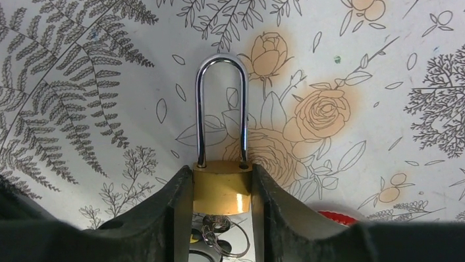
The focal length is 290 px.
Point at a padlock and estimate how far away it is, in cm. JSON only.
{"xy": [222, 177], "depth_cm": 13.8}
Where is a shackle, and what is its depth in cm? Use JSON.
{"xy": [228, 58], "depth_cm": 12.6}
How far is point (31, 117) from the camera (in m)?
0.139
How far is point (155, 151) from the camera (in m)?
0.148
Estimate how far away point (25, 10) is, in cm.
11.8
